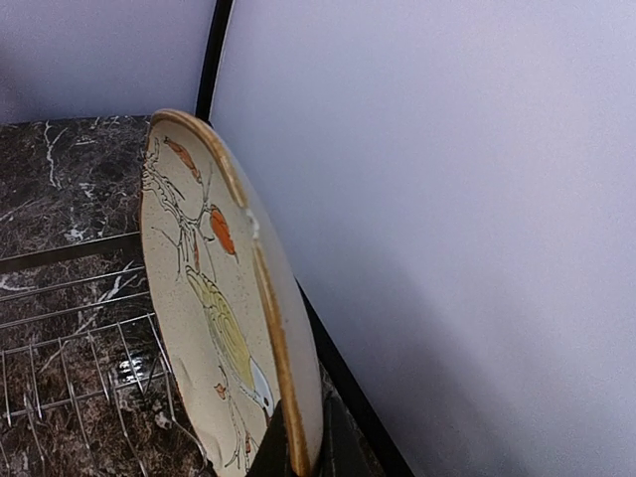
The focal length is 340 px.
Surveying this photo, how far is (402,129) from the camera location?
0.267m

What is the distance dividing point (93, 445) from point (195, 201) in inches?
9.08

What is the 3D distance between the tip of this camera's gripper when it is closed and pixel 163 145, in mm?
130

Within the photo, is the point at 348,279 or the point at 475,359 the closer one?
the point at 475,359

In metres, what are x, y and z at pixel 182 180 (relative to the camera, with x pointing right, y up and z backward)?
(-0.058, 0.027, -0.149)

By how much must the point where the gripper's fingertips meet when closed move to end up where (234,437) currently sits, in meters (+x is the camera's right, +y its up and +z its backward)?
(-0.041, -0.056, -0.068)

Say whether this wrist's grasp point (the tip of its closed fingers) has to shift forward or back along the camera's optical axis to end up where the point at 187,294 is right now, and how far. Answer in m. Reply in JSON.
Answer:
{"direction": "forward", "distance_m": 0.086}

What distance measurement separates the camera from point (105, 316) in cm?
29.9

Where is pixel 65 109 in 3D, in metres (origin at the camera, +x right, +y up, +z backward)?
(-0.547, 0.291, -0.591)

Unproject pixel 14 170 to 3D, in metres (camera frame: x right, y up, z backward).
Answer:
(-0.488, 0.114, -0.410)

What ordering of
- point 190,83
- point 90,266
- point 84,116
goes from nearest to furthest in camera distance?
point 90,266
point 84,116
point 190,83

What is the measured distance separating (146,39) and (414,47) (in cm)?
63.4

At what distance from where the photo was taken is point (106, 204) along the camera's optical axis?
42.3 centimetres

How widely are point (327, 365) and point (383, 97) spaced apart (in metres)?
0.276

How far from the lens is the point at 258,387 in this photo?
0.405 ft

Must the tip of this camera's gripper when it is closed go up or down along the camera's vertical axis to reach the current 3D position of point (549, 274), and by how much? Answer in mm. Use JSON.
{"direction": "up", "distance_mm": 30}

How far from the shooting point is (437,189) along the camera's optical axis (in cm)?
24.4

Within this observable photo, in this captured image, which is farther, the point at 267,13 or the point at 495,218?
the point at 267,13

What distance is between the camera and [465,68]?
0.207 meters

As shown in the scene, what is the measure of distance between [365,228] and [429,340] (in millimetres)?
120

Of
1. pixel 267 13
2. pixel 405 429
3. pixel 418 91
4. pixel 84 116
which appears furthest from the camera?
pixel 84 116

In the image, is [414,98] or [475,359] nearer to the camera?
[475,359]

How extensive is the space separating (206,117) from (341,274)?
1.981ft

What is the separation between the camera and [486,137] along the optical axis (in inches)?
7.98

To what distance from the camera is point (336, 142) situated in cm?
34.8

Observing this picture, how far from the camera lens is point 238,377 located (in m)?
0.140

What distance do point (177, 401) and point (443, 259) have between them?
25.2cm
